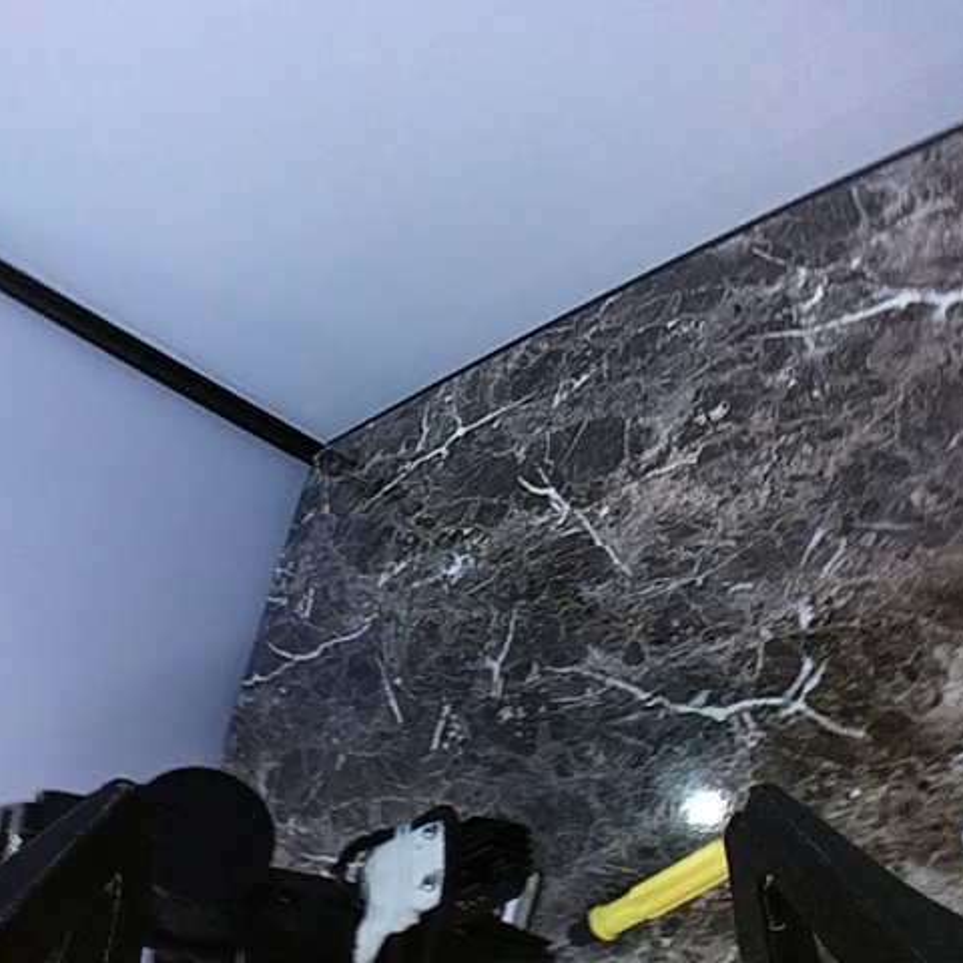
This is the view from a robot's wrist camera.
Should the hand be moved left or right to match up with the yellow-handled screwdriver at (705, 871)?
Right
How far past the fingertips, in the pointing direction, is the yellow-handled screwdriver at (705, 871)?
9.3 cm
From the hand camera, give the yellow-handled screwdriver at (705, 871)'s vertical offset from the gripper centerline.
17.4 cm down
